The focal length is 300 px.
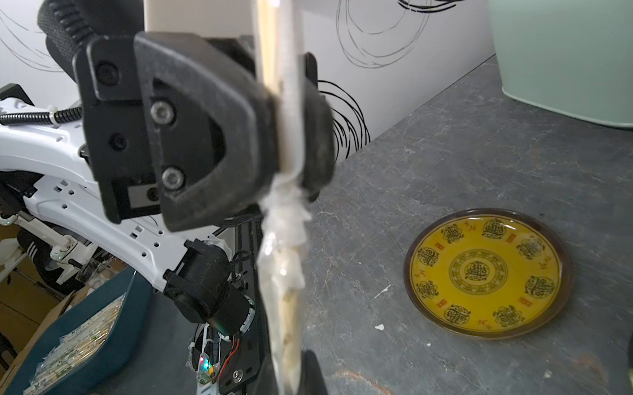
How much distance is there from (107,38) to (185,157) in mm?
48

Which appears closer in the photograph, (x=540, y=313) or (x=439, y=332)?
(x=540, y=313)

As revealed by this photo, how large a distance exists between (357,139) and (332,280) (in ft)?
1.227

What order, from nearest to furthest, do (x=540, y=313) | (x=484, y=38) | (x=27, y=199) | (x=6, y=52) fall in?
(x=540, y=313), (x=27, y=199), (x=6, y=52), (x=484, y=38)

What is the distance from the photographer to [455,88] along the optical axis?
2.043 ft

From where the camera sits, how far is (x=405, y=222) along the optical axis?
447 mm

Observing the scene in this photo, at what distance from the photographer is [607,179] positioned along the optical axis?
1.139 feet

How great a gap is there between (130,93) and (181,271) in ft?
1.055

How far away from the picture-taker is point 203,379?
1.328ft

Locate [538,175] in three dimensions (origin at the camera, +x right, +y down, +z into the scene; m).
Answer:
(0.269, -0.025, 0.391)

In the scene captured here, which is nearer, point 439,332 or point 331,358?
point 439,332

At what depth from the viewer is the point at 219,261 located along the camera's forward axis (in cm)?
41.2

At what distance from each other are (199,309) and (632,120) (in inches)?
21.12

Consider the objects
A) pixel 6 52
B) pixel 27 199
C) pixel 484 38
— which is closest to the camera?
pixel 27 199

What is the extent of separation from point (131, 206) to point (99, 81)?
0.158 feet

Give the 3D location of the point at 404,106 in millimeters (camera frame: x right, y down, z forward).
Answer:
(198, -195, 708)

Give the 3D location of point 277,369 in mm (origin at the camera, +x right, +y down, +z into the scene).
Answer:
(-10, 40, 73)

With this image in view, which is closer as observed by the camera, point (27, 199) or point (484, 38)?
point (27, 199)

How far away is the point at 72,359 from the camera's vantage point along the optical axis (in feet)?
1.954

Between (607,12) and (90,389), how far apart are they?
2.963 feet

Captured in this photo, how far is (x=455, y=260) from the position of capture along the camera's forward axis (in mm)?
362

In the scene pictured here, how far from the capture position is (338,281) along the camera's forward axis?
435 millimetres

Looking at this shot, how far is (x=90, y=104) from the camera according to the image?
10.6 centimetres
